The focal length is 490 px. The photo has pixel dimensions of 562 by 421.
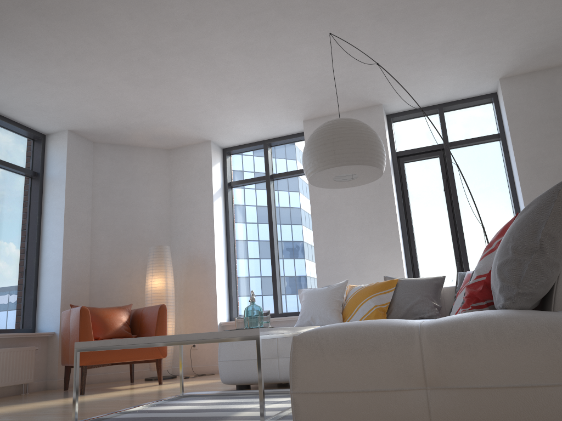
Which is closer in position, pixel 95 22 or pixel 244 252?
pixel 95 22

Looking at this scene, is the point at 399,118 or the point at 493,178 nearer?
the point at 493,178

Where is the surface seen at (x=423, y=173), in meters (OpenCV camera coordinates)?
(1.75, -0.45, 5.96)

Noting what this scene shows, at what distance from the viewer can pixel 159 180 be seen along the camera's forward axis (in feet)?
21.7

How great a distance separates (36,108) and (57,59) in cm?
113

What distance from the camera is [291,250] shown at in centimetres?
634

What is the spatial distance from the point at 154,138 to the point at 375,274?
3.31m

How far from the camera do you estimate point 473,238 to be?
221 inches

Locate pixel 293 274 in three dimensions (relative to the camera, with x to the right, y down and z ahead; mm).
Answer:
(166, 829, 6259)

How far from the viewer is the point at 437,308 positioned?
4.09 m

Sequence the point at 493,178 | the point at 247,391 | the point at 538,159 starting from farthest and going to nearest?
the point at 493,178, the point at 538,159, the point at 247,391

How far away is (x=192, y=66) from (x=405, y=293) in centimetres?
293

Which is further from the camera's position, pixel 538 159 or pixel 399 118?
pixel 399 118

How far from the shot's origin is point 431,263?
18.8ft

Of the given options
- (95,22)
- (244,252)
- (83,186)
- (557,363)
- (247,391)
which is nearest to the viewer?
(557,363)

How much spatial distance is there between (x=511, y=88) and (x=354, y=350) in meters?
4.87

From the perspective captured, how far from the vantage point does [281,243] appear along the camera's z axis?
6.41 m

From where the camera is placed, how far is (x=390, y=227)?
18.0 ft

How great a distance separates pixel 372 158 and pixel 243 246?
3.60 m

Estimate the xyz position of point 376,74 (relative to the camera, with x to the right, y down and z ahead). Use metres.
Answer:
(1.01, -1.44, 5.14)

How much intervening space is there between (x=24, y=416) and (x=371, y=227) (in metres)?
3.79

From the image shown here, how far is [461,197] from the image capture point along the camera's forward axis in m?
5.75

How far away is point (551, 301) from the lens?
1.79m
